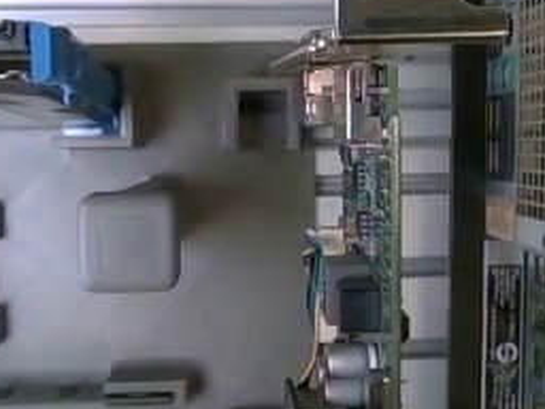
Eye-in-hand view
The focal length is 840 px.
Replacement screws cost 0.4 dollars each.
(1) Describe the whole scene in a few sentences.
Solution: A green circuit board with a metal bracket is seen edge-on, next to a grey surface with raised moulded shapes. A blue part sits in the top left corner, and more electronic hardware is partly visible along the right edge.
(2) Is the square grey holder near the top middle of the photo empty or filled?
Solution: It looks empty
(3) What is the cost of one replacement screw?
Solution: 0.4 dollars
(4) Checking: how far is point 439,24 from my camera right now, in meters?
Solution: 0.136
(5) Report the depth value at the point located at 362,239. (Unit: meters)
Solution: 0.170
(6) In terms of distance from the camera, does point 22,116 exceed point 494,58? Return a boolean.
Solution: false
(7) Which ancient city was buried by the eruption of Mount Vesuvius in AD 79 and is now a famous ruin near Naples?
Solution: Pompeii was buried by that eruption.
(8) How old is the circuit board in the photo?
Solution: Can't tell from the photo
